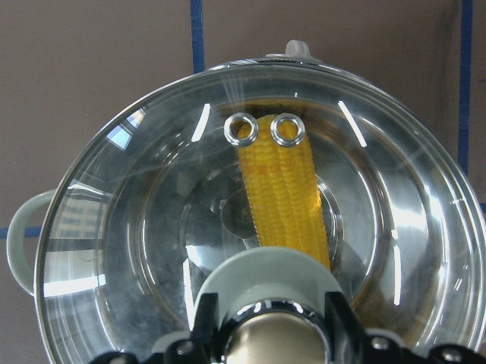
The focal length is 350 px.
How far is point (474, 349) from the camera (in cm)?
19.5
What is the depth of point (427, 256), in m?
0.22
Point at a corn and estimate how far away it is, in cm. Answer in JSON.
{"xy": [285, 197], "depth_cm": 23.0}
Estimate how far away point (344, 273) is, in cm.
27.8
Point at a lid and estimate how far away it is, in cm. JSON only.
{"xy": [136, 227], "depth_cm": 26.2}
